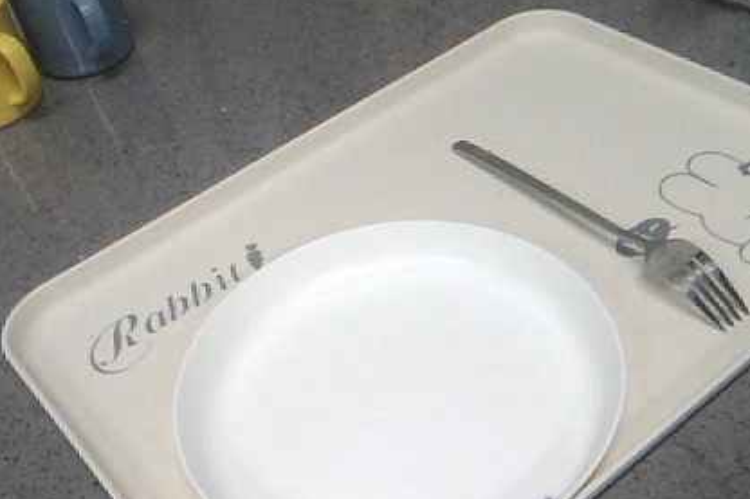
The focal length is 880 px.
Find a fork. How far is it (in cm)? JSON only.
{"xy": [678, 263], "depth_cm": 38.2}
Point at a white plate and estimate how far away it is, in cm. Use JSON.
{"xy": [410, 381], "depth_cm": 37.8}
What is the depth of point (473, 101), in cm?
51.0
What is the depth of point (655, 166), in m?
0.451
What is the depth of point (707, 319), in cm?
38.1
